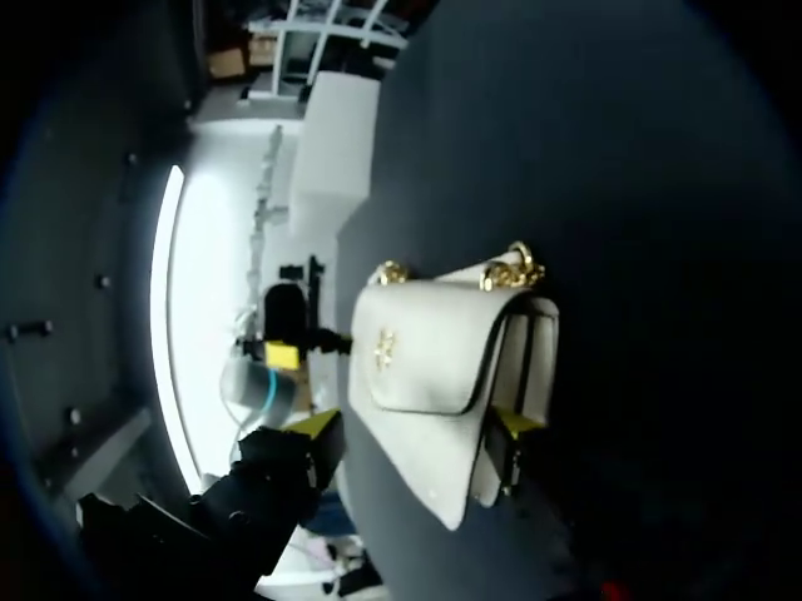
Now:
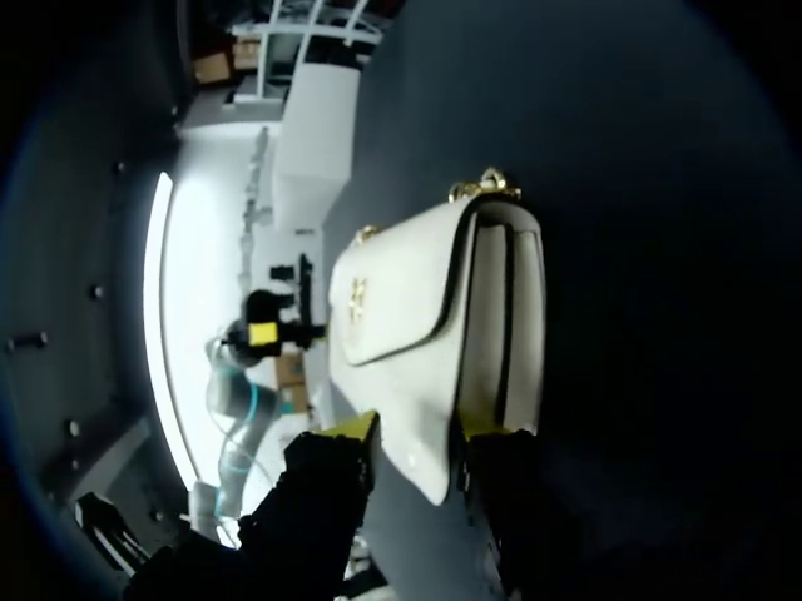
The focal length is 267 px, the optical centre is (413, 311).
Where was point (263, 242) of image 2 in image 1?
[274, 241]
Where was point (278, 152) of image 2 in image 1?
[297, 164]
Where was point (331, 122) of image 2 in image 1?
[350, 136]
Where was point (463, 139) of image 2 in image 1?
[490, 193]
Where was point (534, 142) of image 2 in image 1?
[561, 218]
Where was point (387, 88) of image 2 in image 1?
[410, 110]
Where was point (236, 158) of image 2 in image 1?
[248, 154]
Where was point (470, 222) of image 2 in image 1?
[502, 323]
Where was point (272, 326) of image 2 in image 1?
[293, 350]
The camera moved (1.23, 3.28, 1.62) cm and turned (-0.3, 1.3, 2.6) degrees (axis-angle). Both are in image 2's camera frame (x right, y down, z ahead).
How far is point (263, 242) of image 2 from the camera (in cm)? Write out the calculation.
In image 1: (274, 241)
Lens distortion: too large to triangulate
Depth by eye ~ 236.4 cm
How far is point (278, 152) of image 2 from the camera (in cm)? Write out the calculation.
In image 1: (297, 164)
Lens distortion: too large to triangulate
Depth by eye ~ 36.6 cm
